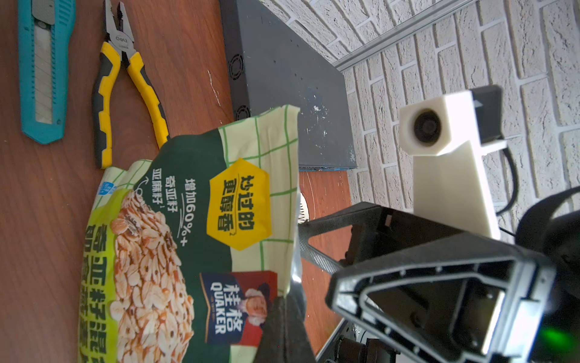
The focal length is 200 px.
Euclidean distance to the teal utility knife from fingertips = 302 mm
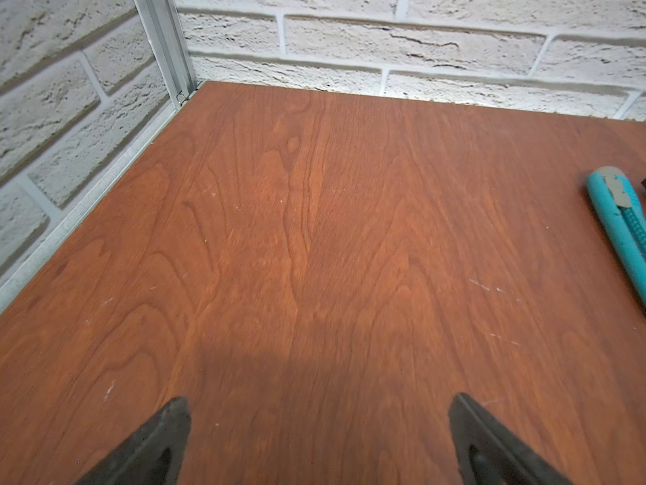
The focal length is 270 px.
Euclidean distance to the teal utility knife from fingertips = 299 mm
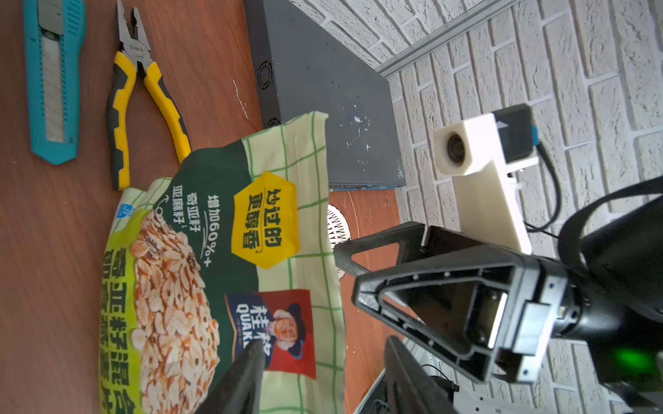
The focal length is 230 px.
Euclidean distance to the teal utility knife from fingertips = 314 mm
